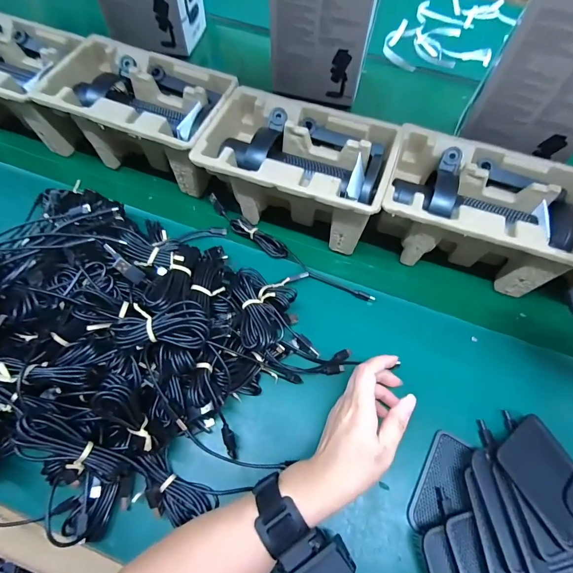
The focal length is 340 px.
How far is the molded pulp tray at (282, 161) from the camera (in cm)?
45.7
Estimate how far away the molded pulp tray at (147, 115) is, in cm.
48.9
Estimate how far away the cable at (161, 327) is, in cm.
32.1
